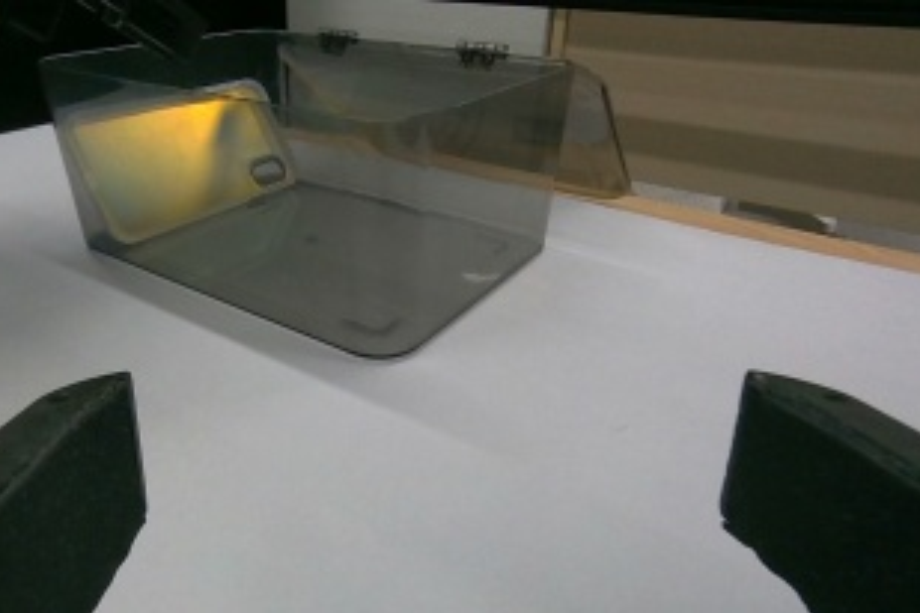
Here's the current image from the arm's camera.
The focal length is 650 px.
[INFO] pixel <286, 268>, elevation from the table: 3 centimeters
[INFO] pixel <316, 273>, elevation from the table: 3 centimeters
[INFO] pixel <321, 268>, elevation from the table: 4 centimeters
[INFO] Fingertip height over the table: 8 centimeters
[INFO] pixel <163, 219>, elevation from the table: 4 centimeters
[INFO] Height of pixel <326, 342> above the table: 0 centimeters
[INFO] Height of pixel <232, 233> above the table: 4 centimeters
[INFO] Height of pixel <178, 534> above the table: 0 centimeters
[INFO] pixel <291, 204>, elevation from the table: 6 centimeters
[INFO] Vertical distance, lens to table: 15 centimeters
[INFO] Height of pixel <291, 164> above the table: 8 centimeters
